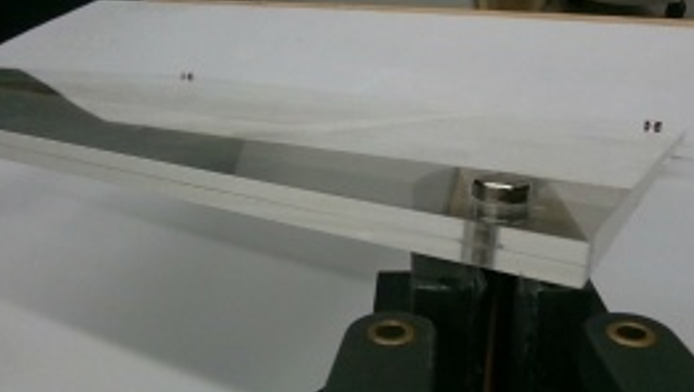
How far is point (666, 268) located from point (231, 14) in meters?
0.47

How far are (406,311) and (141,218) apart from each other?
0.27 metres

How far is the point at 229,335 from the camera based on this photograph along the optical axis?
24.0 centimetres

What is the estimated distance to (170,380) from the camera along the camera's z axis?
0.23m

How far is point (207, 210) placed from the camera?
1.028ft

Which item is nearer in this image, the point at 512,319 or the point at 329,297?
the point at 512,319

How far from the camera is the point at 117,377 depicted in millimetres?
237

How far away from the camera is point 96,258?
302mm

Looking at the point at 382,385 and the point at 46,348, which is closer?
the point at 382,385

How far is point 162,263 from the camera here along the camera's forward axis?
0.942ft

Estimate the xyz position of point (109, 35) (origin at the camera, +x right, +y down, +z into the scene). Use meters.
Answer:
(-0.221, -0.152, 0.581)

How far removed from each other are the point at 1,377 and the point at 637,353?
0.26 metres

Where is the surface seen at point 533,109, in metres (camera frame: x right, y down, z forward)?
(0.108, -0.050, 0.323)

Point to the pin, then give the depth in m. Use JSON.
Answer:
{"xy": [501, 199], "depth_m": 0.082}

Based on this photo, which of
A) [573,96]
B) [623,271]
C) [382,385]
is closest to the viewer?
[382,385]

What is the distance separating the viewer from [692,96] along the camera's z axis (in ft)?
0.98

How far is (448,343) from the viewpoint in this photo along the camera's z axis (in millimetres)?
78

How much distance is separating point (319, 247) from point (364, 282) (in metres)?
0.03
